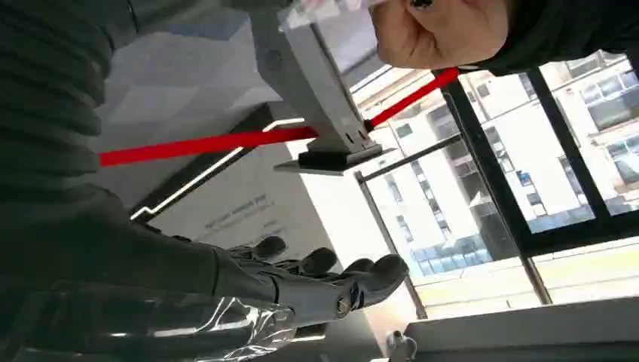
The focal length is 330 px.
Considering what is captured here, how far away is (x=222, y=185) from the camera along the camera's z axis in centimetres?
392.7

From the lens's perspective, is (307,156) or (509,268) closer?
(307,156)

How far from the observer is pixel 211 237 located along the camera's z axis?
418.6 cm

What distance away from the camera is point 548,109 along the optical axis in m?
2.836

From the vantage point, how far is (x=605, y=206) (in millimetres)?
2634

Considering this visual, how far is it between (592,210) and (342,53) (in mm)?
2515

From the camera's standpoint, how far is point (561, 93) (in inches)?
110.04

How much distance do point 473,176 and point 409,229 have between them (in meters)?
0.973

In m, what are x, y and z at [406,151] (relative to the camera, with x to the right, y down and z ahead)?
(1.000, -0.379, 3.784)

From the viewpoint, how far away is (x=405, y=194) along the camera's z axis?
385.8 centimetres

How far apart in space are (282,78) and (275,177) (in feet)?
7.234

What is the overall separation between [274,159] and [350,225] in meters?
1.080

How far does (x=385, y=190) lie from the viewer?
4000 millimetres

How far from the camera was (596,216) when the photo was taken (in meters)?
2.665

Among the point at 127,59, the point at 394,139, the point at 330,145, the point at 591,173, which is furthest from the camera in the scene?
the point at 394,139

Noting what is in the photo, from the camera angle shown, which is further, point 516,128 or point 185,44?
point 516,128

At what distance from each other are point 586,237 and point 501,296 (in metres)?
1.081

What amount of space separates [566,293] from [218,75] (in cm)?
367.5

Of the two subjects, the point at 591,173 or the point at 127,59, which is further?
the point at 591,173

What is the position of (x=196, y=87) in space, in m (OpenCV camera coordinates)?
(-0.889, -0.693, 2.325)

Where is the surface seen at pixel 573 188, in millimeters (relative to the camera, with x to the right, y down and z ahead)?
(2199, 44, 2798)

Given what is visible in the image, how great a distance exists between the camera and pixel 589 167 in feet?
8.937

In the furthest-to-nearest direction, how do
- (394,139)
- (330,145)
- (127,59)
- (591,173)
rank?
(394,139), (591,173), (127,59), (330,145)
